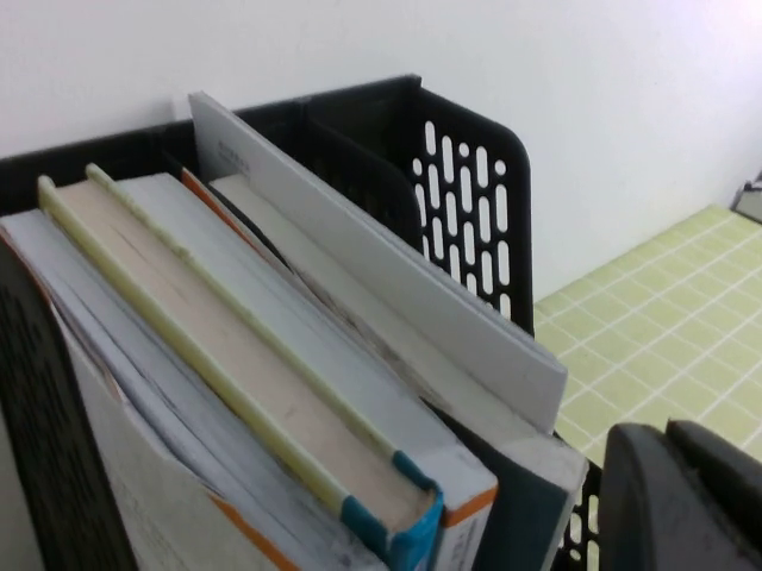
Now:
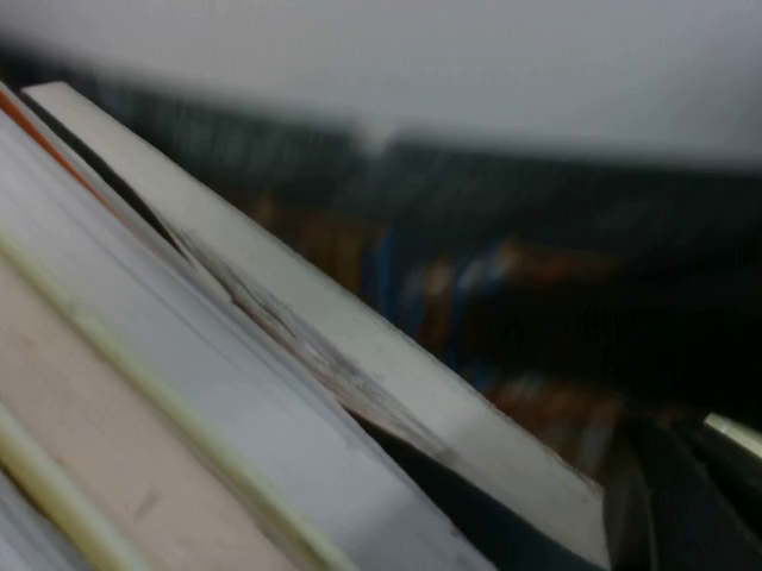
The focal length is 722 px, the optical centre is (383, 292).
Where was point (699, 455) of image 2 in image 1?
on the gripper
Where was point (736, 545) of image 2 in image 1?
on the gripper
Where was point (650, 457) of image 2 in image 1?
on the gripper
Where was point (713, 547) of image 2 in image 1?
on the gripper
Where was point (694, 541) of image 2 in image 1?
on the gripper
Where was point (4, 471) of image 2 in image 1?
[220, 398]
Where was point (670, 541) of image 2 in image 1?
on the gripper
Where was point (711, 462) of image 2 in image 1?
on the gripper
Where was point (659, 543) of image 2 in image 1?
on the gripper
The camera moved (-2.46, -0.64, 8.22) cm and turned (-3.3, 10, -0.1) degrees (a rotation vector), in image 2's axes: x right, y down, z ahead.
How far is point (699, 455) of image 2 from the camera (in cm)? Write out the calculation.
Match in image 1: it moves with the camera, so can't triangulate
Estimated depth ≈ 10.0 cm
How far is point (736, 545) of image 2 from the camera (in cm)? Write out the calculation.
Match in image 1: it moves with the camera, so can't triangulate
Estimated depth ≈ 7.9 cm
